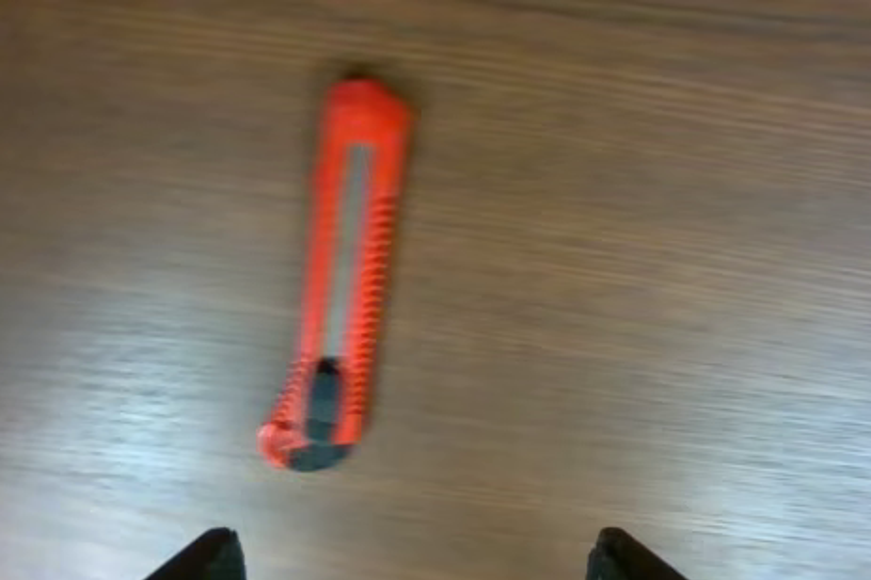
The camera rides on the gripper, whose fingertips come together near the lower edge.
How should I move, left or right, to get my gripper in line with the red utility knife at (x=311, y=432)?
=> left
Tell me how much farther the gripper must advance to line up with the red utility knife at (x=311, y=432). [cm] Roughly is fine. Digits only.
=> 12
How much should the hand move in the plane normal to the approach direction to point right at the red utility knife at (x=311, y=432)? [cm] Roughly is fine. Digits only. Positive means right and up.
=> [-4, -6]
